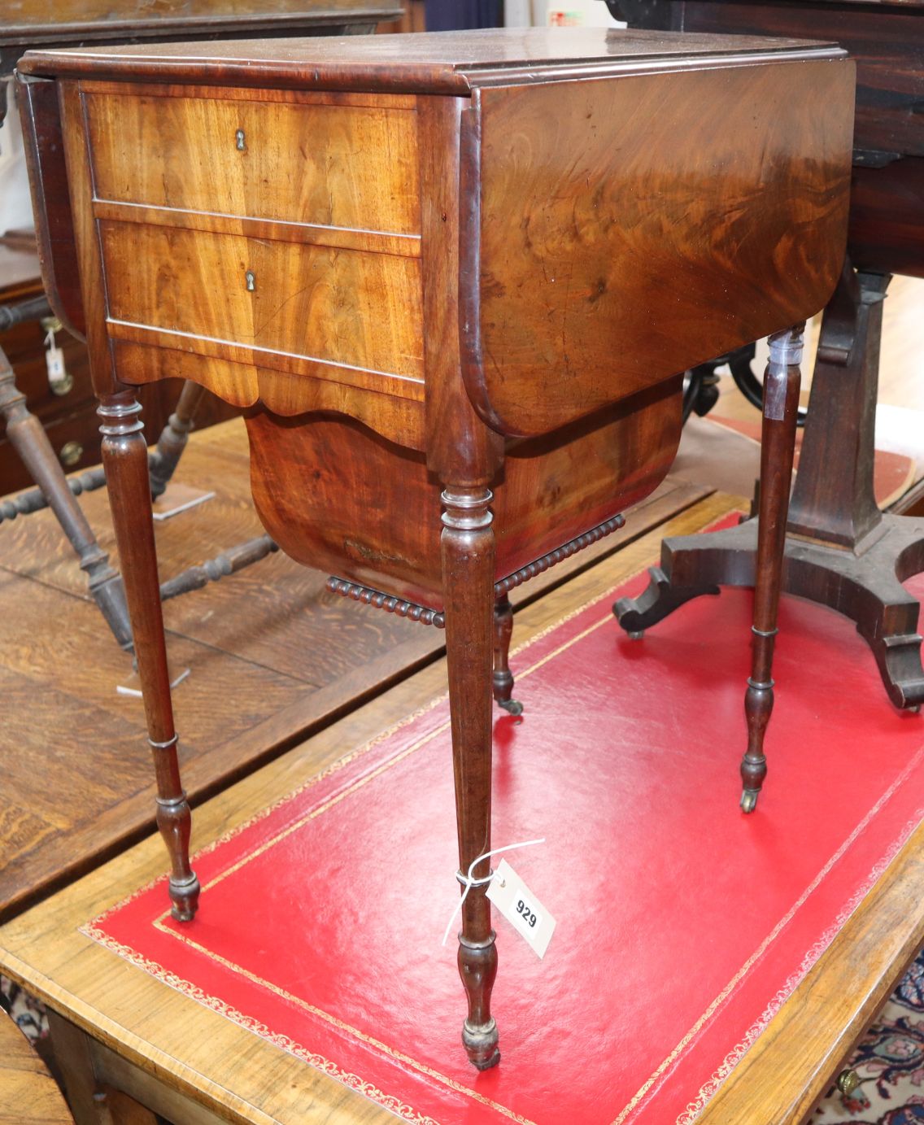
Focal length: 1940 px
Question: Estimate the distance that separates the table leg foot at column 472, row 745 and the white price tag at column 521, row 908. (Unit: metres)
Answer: 0.21

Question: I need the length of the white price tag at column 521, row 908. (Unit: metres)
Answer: 0.07

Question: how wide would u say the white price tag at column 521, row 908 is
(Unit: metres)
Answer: 0.03

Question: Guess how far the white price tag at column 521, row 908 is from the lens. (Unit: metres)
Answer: 1.52

